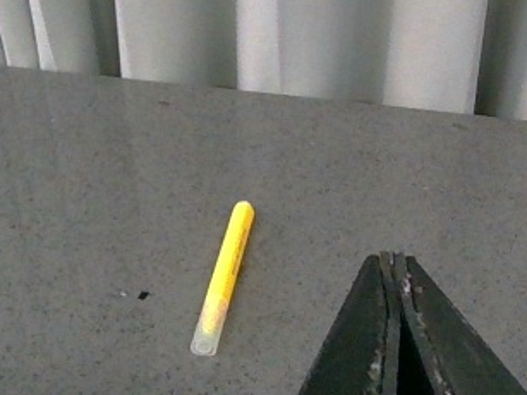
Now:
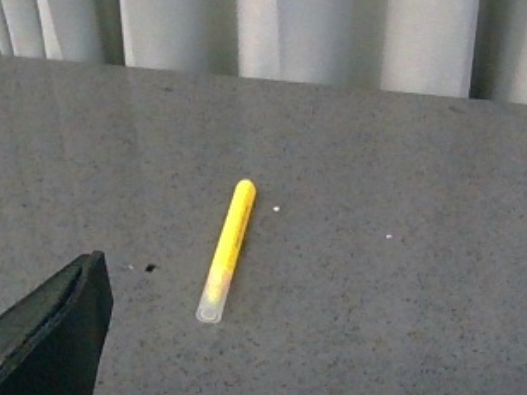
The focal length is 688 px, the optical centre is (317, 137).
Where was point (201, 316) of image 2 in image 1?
[196, 349]
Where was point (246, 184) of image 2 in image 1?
[244, 205]
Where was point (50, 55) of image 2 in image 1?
[44, 66]
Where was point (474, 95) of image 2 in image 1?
[479, 111]
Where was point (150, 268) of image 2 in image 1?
[143, 296]
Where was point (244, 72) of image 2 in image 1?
[243, 86]
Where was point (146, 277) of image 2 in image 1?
[139, 305]
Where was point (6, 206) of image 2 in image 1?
out of view
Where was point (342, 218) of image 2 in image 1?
[343, 243]
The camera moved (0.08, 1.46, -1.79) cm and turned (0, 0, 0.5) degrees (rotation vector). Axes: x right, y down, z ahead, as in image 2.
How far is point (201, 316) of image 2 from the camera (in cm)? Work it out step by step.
In image 1: (196, 349)
Lens distortion: small
With the camera's turn undone = (196, 349) rotated by (0, 0, -0.5) degrees = (198, 350)
Shift in y = 350 - 316 = 34 px
Pixels from centre = 350 - 137 = 213 px
Depth = (focal length × move down - pixels from centre × move ahead) / shift = (688 × 1.46 - 213 × (-1.79)) / 34 = (1004.48 - (-381.27)) / 34 = 1385.75 / 34 = 40.8 cm
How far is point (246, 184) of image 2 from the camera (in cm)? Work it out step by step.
In image 1: (244, 205)
Lens distortion: small
With the camera's turn undone = (244, 205) rotated by (0, 0, -0.5) degrees = (245, 206)
Shift in y = 206 - 184 = 22 px
Pixels from centre = 206 - 137 = 69 px
Depth = (focal length × move down - pixels from centre × move ahead) / shift = (688 × 1.46 - 69 × (-1.79)) / 22 = (1004.48 - (-123.51)) / 22 = 1127.99 / 22 = 51.3 cm
